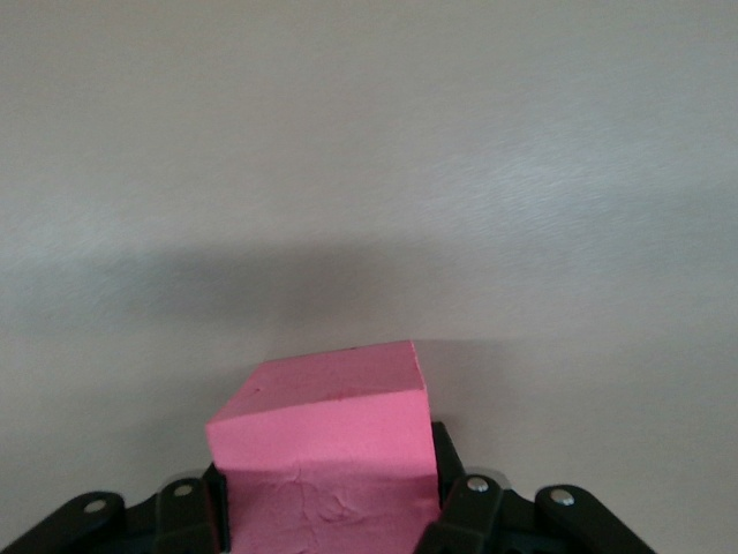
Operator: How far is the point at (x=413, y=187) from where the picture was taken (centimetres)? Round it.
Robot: about 17 centimetres
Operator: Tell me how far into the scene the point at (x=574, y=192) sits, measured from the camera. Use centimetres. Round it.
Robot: about 16 centimetres
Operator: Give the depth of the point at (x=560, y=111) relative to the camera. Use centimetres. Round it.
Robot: about 16 centimetres
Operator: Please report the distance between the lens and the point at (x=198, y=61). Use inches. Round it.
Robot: about 6 inches
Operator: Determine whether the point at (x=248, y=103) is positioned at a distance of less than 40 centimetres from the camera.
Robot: yes
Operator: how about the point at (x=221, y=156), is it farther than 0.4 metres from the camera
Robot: no
